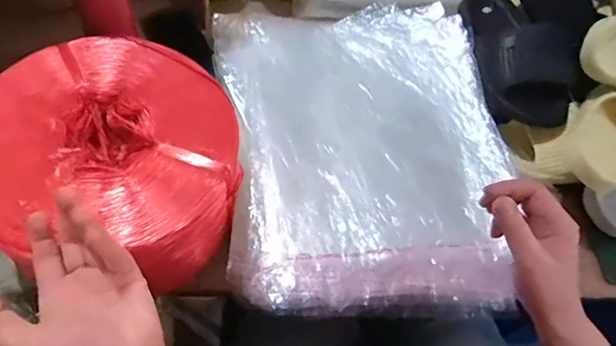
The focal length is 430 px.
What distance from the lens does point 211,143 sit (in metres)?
0.454

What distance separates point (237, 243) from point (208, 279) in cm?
7.1

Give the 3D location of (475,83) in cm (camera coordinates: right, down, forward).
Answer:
(24.6, -13.2, 64.6)

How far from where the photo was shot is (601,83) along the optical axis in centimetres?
60.3

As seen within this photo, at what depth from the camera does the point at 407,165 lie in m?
0.568

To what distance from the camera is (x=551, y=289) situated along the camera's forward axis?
1.264 ft

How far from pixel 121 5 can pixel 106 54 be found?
7.7 cm

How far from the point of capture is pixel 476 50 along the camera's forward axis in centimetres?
66.1

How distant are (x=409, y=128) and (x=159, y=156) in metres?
0.330

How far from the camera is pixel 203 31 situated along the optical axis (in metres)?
0.707

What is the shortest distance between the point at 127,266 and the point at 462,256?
1.179 feet

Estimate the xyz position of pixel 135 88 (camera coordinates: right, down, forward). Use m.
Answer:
(-0.190, -0.093, 0.475)

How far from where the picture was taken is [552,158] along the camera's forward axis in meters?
0.619

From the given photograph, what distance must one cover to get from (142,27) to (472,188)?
0.558 metres

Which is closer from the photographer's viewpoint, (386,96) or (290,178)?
(290,178)

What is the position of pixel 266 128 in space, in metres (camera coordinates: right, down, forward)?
(-0.054, -0.057, 0.558)

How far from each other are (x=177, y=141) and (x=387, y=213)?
253 millimetres

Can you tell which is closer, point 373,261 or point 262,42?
point 373,261

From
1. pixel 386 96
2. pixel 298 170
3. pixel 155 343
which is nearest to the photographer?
pixel 155 343

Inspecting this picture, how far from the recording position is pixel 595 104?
0.611m

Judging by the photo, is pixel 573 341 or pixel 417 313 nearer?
pixel 573 341

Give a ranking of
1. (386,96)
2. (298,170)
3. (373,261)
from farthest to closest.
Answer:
(386,96) → (298,170) → (373,261)

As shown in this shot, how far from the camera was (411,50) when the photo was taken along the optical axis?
2.196ft
